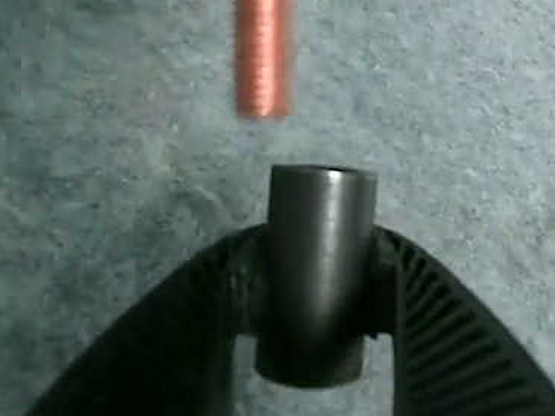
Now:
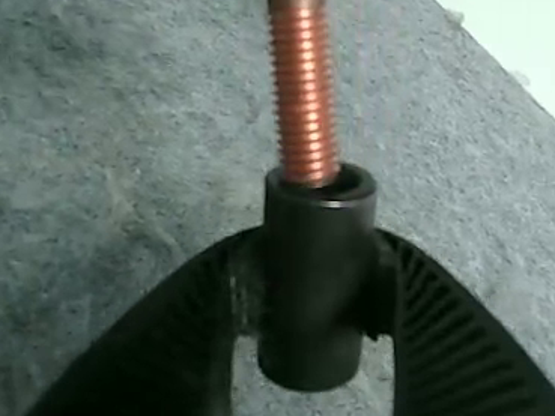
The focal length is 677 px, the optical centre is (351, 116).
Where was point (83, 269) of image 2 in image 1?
[126, 233]
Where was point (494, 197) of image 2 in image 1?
out of view
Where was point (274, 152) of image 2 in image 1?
[316, 94]
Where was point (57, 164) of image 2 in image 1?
[93, 127]
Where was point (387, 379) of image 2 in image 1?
hidden
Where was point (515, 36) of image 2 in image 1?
out of view
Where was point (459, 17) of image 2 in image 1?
out of view
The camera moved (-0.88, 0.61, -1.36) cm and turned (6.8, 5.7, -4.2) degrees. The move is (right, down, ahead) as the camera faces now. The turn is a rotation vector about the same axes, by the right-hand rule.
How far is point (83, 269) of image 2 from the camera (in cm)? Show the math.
In image 1: (126, 233)
Lens distortion: small
Corrected for the turn = (126, 233) rotated by (-6.8, -5.7, 4.2) degrees = (29, 304)
Shift in x = 29 - 83 = -54 px
Pixels from centre = 29 - 351 = -322 px
Depth = (focal length * move right - pixels from centre * move ahead) / shift = (677 * (-0.88) - (-322) * (-1.36)) / (-54) = (-595.76 - 437.92) / (-54) = -1033.68 / (-54) = 19.1 cm
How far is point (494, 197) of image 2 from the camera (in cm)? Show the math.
In image 1: out of view, so can't triangulate
Depth by eye: about 34.0 cm
